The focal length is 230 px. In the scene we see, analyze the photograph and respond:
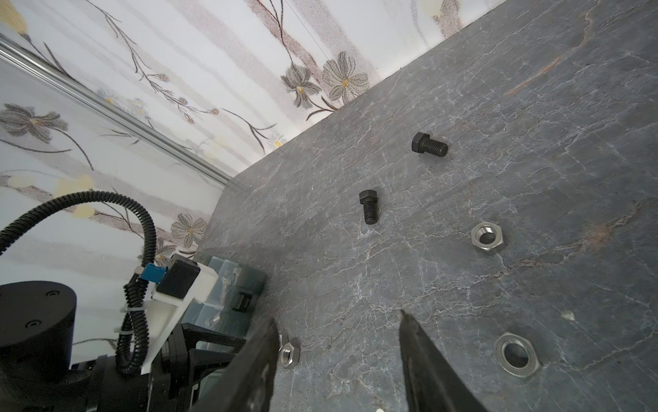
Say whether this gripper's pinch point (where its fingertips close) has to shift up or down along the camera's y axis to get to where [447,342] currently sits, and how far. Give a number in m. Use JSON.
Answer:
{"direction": "down", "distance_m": 0.063}

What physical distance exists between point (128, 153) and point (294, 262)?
67.6 cm

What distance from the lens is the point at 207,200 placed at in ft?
2.732

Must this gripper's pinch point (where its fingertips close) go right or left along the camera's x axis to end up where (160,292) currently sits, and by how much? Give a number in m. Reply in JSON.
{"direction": "left", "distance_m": 0.164}

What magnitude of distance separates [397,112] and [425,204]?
0.176 m

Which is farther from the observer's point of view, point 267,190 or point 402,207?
point 267,190

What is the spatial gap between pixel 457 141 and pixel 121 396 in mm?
403

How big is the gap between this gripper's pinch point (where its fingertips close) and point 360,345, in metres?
0.178

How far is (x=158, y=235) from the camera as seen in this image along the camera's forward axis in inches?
27.80

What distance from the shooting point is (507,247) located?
0.198 meters

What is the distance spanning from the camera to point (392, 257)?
266 millimetres

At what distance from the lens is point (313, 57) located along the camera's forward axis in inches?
19.26

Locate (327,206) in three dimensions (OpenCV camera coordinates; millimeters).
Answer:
(-17, 14, 389)

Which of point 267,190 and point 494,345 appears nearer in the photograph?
point 494,345

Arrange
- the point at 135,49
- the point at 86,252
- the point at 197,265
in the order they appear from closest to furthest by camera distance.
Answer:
the point at 197,265, the point at 135,49, the point at 86,252

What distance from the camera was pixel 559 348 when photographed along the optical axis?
0.154 meters

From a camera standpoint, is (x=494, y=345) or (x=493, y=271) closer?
(x=494, y=345)

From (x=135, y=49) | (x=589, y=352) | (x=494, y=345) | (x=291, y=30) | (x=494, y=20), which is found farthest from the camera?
(x=135, y=49)

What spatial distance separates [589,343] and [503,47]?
0.313 metres

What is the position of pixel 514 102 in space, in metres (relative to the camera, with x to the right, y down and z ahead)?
(0.194, -0.097, 0.255)

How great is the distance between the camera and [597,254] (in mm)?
162

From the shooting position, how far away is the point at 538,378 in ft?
0.504

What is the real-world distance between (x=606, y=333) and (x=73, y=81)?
1057mm

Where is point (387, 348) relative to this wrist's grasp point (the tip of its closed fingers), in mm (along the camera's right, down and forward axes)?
(49, 86, 130)

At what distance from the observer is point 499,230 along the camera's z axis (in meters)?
0.202

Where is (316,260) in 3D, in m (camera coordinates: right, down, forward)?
(-0.032, 0.087, 0.346)

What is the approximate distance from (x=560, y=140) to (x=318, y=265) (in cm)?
29.7
